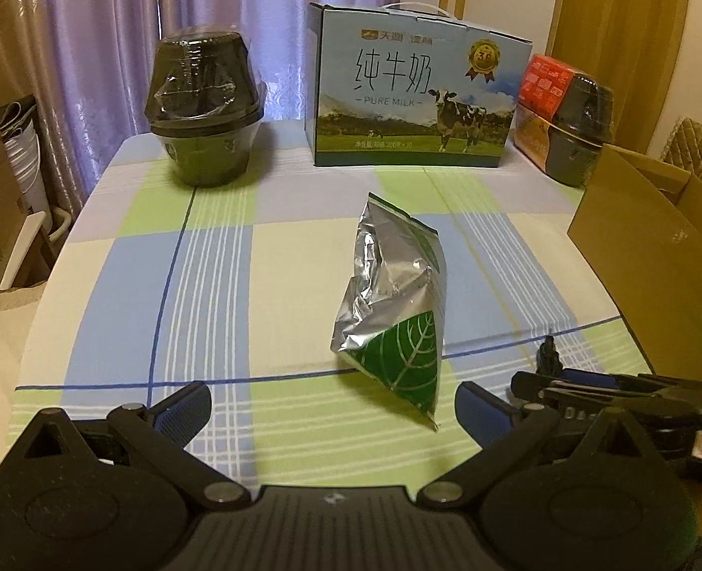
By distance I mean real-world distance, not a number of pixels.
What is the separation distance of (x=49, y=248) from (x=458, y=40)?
4.230 ft

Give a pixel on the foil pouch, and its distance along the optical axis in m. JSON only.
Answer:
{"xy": [399, 306], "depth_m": 0.240}

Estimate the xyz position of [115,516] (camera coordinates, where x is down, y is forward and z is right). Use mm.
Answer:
(38, 45, -39)

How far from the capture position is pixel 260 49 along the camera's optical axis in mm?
1091

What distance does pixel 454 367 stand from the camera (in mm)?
264

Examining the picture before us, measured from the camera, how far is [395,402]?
0.789 ft

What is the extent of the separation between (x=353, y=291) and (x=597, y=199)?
300 millimetres

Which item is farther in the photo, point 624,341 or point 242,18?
point 242,18

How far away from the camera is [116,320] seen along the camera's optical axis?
0.848ft

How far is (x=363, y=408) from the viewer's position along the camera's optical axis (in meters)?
0.23

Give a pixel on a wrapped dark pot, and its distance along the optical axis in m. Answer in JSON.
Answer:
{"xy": [206, 110], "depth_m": 0.317}

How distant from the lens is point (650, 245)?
0.27m

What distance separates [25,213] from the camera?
848 millimetres

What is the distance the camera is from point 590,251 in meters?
0.37

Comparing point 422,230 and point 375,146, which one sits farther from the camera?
point 375,146

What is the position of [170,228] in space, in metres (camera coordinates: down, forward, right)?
(-0.058, 0.343, -0.180)

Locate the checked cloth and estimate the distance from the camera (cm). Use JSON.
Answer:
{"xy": [221, 276], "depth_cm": 30.4}

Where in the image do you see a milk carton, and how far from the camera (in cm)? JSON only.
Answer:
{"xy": [412, 90], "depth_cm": 39.7}

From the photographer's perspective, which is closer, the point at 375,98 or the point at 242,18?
the point at 375,98

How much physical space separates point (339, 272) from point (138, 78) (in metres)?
1.22

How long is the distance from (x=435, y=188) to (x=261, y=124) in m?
0.29
